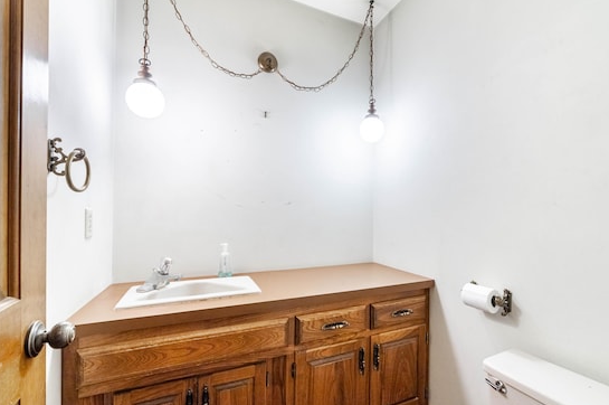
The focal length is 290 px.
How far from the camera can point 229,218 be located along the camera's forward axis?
185cm

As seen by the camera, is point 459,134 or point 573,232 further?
point 459,134

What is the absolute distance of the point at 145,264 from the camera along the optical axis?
5.50 ft

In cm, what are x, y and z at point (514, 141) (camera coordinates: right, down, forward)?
(93, -27, 123)

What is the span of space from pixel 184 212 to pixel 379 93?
1577mm

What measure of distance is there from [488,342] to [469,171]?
2.72 feet

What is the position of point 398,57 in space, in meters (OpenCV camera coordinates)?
(0.65, -0.98, 1.95)

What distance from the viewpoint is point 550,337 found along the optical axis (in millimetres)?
1067

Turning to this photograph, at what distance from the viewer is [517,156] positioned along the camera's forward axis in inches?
47.7

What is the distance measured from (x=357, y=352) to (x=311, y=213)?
3.06 ft

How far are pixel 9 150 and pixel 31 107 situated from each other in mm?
116

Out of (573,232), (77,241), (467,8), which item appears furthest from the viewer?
(467,8)

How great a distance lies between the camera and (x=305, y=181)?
2038 mm

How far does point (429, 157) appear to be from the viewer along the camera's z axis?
1685mm

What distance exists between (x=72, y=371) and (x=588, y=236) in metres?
1.88

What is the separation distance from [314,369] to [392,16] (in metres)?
2.26

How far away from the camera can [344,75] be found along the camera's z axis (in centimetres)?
217

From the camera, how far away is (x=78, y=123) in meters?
1.22

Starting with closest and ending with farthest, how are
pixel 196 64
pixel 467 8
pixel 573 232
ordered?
pixel 573 232 < pixel 467 8 < pixel 196 64

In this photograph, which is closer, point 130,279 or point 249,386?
point 249,386

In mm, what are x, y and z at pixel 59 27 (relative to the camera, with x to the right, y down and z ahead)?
(-819, -589, 1054)

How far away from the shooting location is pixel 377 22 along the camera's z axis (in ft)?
7.10
